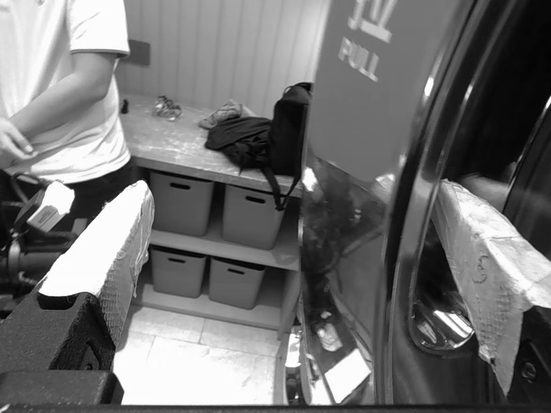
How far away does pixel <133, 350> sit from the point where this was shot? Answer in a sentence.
The depth is 1.58 metres.
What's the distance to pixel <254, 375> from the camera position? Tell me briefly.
About 1.60 metres from the camera.
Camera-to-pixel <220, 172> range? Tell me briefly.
Somewhere near 1.20 metres.
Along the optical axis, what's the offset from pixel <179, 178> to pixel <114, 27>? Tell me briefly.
Around -0.46 metres, I think.
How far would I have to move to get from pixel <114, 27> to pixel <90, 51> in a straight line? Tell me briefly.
Around 0.08 metres, point to point.
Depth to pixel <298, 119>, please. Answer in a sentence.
Its depth is about 1.13 metres.
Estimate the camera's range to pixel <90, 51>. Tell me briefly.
0.83 metres.
